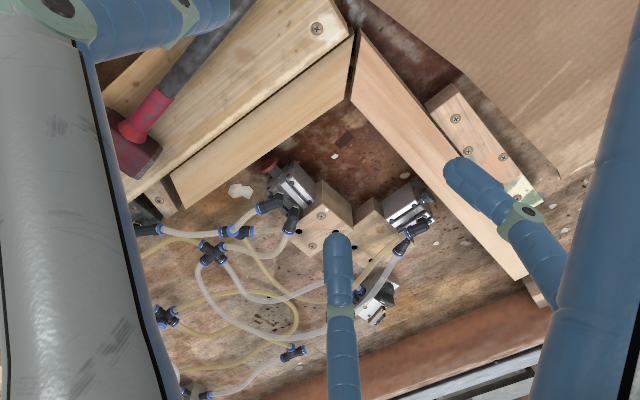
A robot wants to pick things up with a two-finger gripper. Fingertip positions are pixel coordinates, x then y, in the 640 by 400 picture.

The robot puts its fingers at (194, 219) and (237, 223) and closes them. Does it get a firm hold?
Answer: No

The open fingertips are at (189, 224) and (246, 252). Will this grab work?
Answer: Yes

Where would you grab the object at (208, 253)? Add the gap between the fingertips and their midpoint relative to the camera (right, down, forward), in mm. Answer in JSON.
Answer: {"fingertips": [[194, 240], [239, 243]], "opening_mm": 62, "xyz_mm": [-142, 58, 544]}

